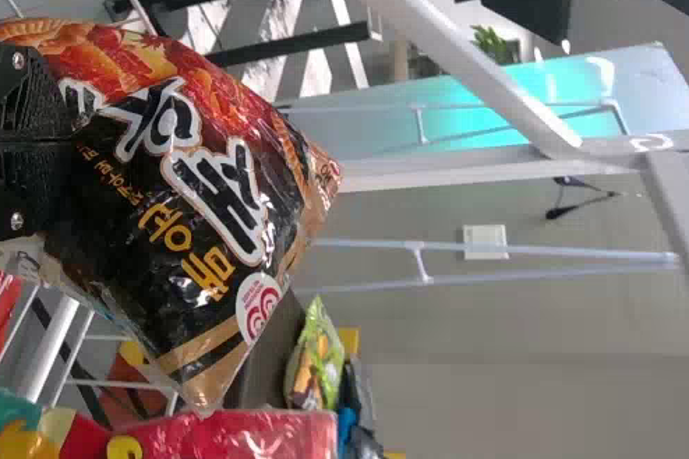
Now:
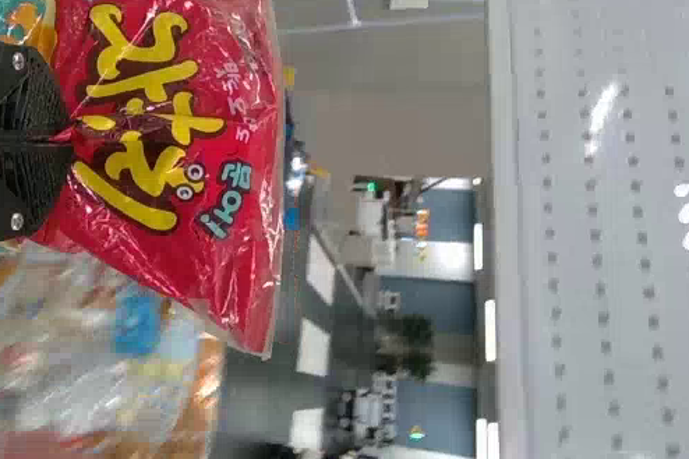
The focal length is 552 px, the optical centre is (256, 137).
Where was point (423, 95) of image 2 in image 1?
[519, 370]
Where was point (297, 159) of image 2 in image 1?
[364, 453]
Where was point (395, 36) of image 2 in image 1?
[473, 294]
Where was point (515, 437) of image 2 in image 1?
out of view
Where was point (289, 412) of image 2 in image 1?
out of view
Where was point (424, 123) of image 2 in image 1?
[524, 404]
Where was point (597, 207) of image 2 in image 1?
out of view
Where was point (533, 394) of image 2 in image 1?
out of view
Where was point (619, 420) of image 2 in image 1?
out of view
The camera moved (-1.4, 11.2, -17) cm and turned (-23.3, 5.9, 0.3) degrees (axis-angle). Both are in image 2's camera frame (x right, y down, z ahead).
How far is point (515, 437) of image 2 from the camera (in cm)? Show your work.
Same point in image 1: out of view, so can't triangulate
Depth ≈ 30.1 cm
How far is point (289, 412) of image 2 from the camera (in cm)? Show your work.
Same point in image 1: out of view, so can't triangulate
Depth ≈ 513.7 cm
